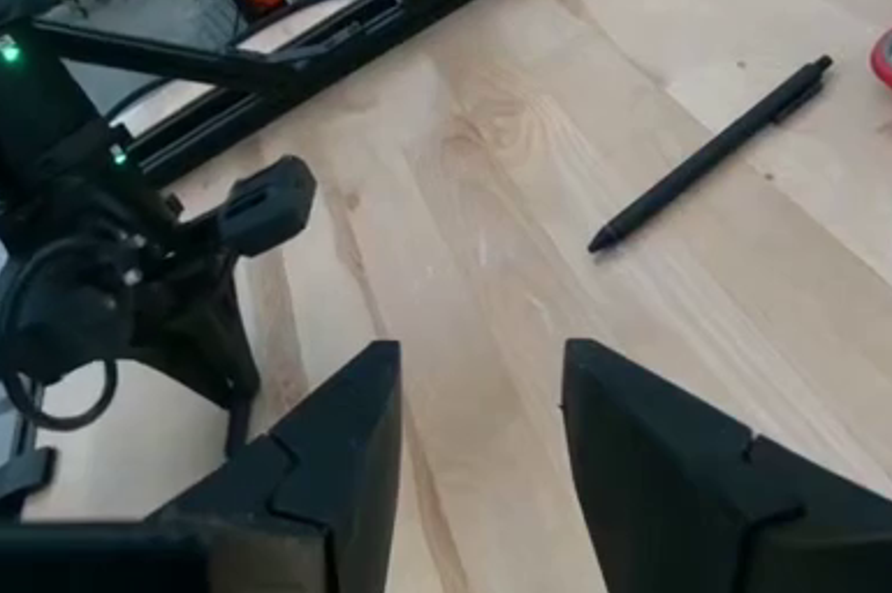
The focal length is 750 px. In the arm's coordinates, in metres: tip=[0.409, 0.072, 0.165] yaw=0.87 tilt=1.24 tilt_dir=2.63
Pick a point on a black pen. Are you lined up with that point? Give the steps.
Black pen: pixel (791, 96)
Spot straight below the gripper: below the image
Error right in the image: about 0.100 m
Error up in the image: about 0.234 m
Image right, in the arm's axes = (cos(yaw), sin(yaw)) = (cos(0.87), sin(0.87)) = (0.645, 0.764)
Image up, in the arm's axes = (-sin(yaw), cos(yaw)) = (-0.764, 0.645)
Move = error right * image right + error up * image up = 0.100 * (0.645, 0.764) + 0.234 * (-0.764, 0.645) = (-0.114, 0.227) m
Goal = tip + move = (0.409, 0.072) + (-0.114, 0.227) = (0.295, 0.299) m
Length of the move = sqrt((-0.114)^2 + 0.227^2) = 0.254 m
Lined up (within 0.02 m)? 0.254 >= 0.02, so no
